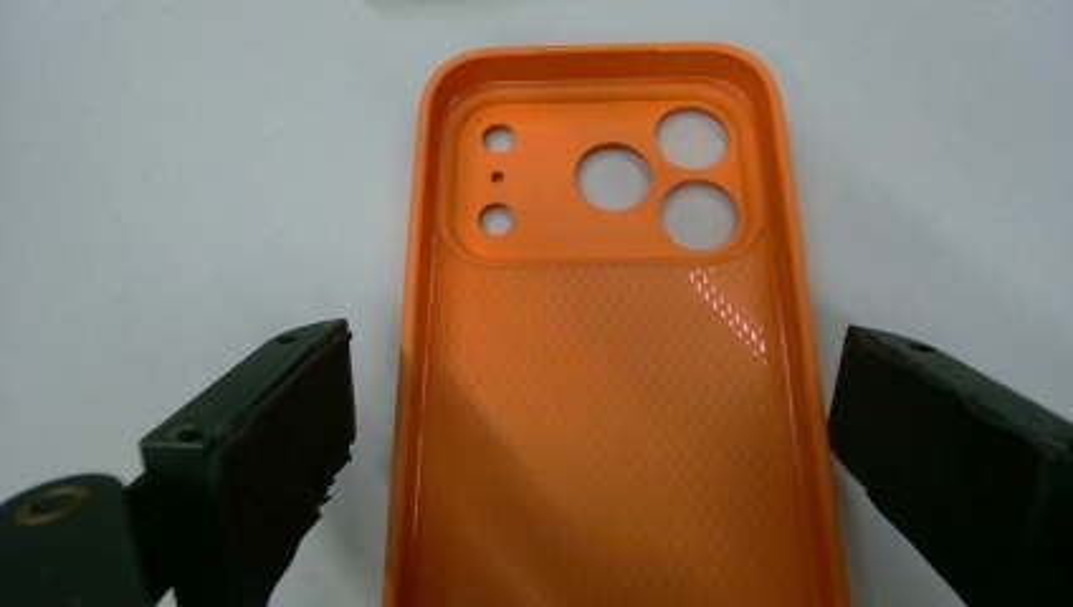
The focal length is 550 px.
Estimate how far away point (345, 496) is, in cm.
10.7
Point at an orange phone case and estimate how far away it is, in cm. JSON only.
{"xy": [606, 367], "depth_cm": 10.8}
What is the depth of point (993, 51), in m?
0.126
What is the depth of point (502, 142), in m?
0.125
